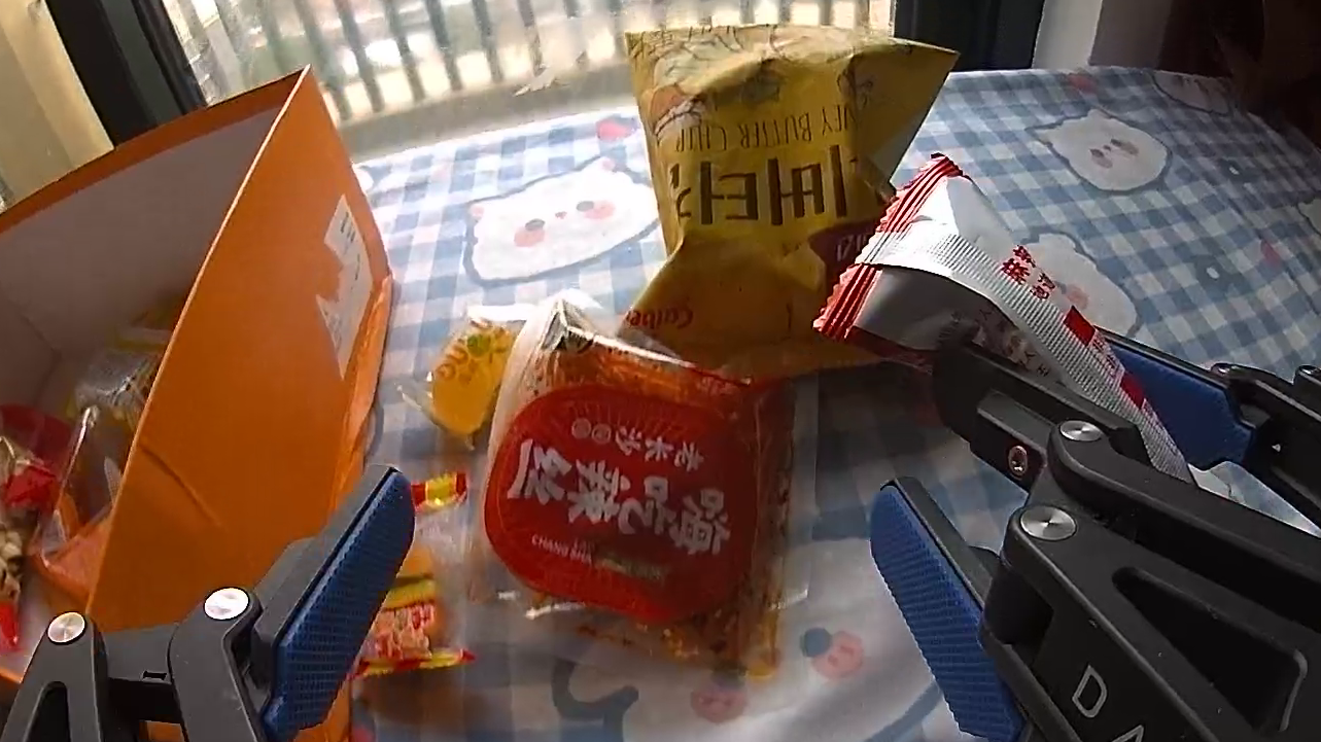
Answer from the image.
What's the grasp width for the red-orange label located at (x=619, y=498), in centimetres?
8.1
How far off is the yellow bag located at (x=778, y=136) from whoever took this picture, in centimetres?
21.6
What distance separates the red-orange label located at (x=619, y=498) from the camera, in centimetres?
17.7
